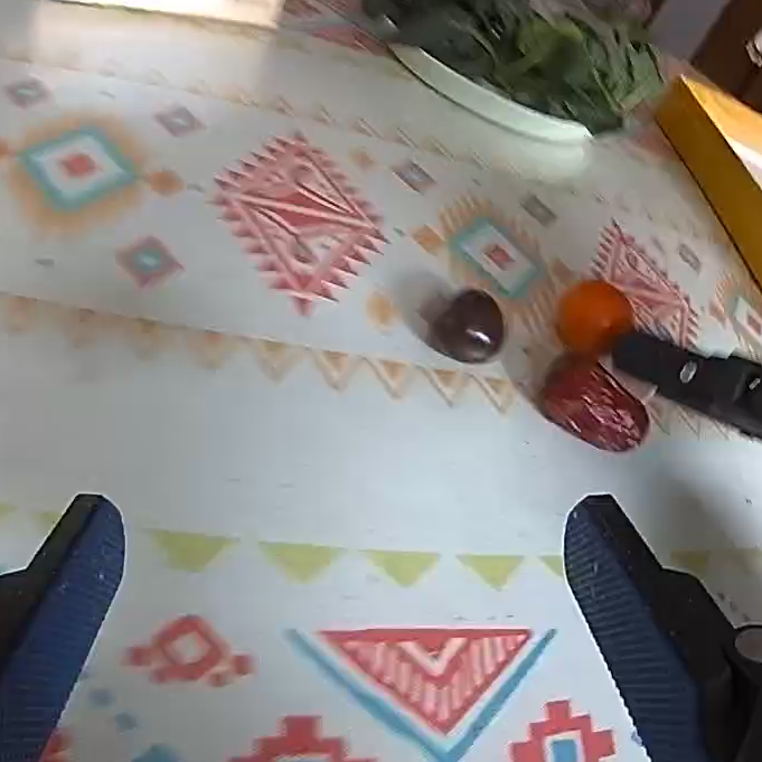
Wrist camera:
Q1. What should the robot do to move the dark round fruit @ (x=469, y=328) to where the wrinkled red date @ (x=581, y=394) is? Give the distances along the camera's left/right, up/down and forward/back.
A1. 42 mm to the right; 24 mm down; 0 mm forward.

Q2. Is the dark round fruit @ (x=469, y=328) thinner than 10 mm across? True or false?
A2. False.

